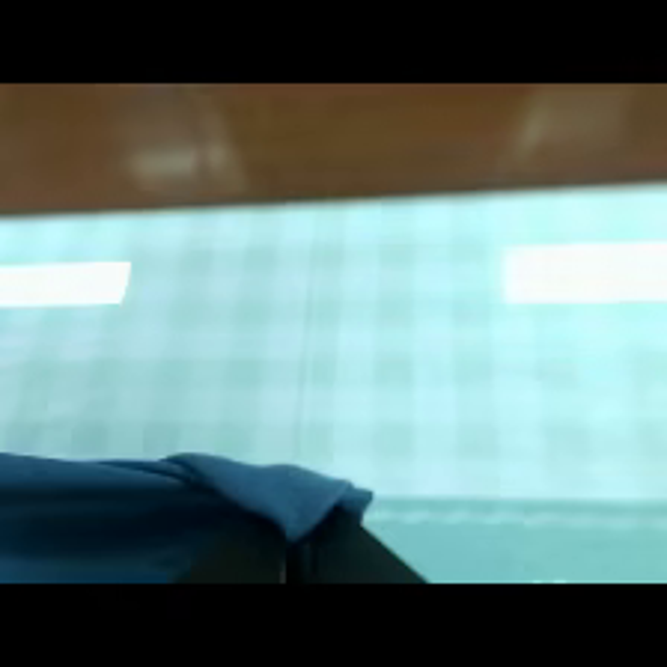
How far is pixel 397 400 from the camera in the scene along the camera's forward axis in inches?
26.76

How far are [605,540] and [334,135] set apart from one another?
0.503 meters

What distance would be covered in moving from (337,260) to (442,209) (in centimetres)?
13.3

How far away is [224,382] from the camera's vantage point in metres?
0.719

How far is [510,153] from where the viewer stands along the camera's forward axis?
757mm

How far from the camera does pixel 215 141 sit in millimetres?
797

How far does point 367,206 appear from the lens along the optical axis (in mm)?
797

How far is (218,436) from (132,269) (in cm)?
24.8

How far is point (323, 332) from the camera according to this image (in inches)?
28.65

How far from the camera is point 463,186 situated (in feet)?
2.560

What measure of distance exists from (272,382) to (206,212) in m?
0.253

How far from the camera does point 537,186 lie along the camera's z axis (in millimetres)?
766

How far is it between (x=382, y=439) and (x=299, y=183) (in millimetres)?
337

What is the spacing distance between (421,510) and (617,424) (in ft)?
0.652

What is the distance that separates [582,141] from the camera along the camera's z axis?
2.439 ft

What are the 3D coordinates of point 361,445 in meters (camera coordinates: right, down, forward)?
(0.070, 0.073, 0.663)

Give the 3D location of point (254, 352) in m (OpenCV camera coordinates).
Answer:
(-0.037, -0.019, 0.730)

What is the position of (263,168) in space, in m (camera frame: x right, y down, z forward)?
(-0.031, -0.240, 0.808)
